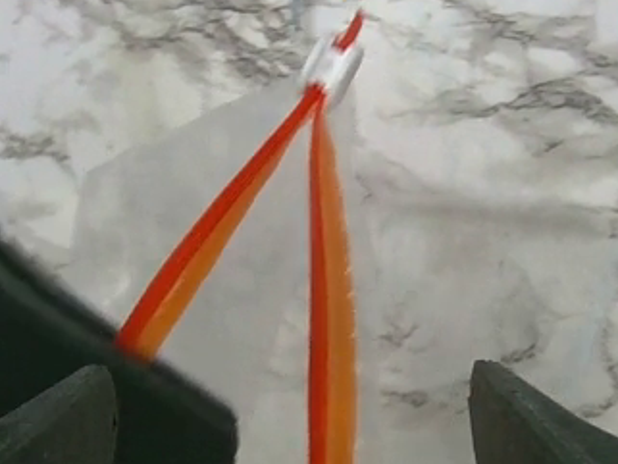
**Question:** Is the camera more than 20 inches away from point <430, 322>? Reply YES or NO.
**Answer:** NO

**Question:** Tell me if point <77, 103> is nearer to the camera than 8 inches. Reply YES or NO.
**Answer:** NO

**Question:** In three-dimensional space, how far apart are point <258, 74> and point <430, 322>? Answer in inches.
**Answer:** 6.3 inches

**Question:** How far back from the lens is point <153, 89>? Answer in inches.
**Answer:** 17.2 inches

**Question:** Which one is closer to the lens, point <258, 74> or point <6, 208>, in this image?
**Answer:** point <258, 74>

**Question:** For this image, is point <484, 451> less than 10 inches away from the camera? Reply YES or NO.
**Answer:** YES

